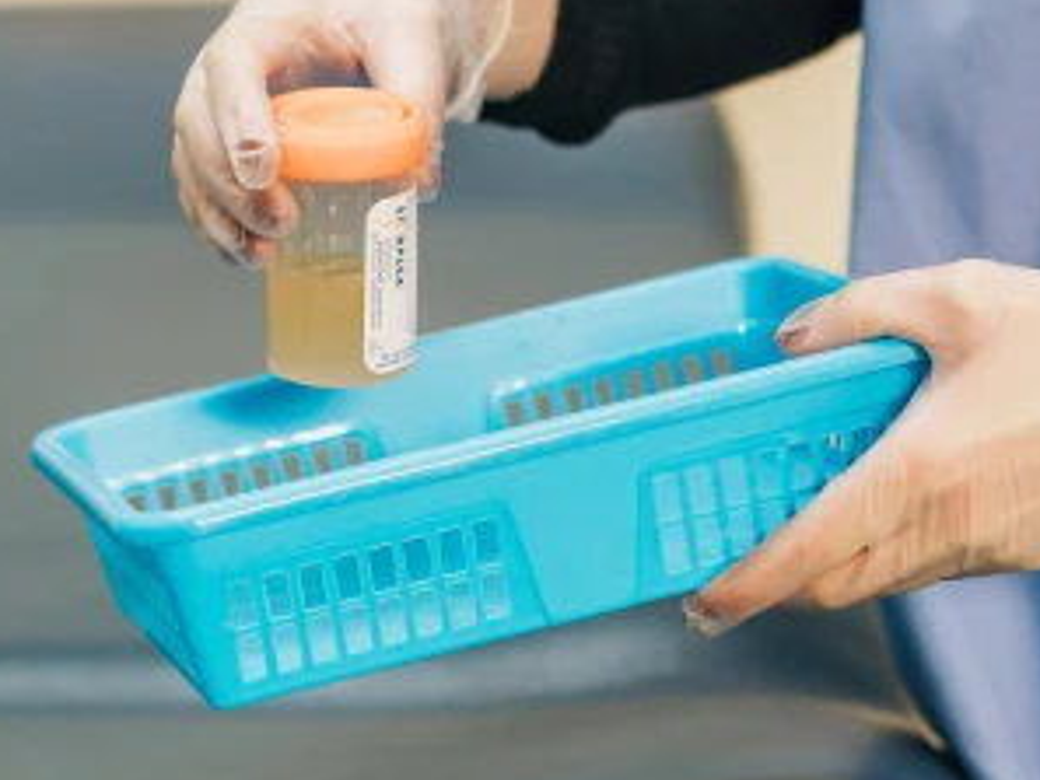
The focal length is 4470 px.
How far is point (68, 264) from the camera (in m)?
1.88
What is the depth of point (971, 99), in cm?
142.4
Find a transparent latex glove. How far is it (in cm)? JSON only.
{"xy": [1038, 421], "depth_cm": 121.8}
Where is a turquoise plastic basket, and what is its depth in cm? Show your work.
Pixel: (470, 480)
Opposite edges: (106, 571), (926, 362)
Size in pixels = √((926 − 106)² + (571 − 362)²) = 846 px
Actual size ≈ 23.1 cm
Distance from the camera = focal length × actual size / size in pixels = 4470 × 23.1 / 846 = 122.1 cm
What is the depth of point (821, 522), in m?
1.21
